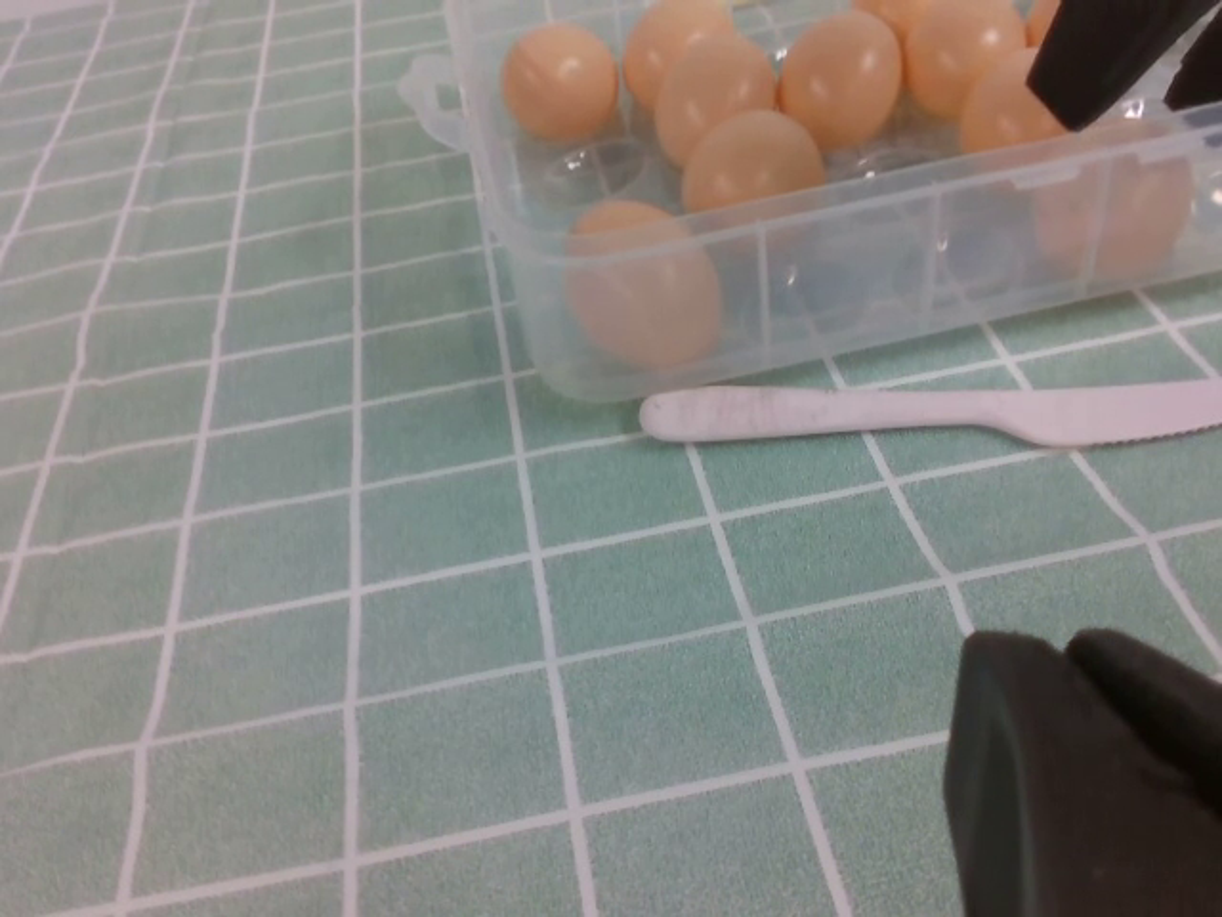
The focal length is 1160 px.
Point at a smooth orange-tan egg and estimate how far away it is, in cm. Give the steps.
Position in the image: (646, 306)
Edges: (566, 285), (718, 285)
Span in pixels = 718 - 566 = 152 px
True span ~ 4.0 cm
Distance from the camera = focal length * true span / span in pixels = 1160 * 4.0 / 152 = 30.5 cm
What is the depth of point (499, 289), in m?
0.387
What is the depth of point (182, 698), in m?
0.279
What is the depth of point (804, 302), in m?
0.310
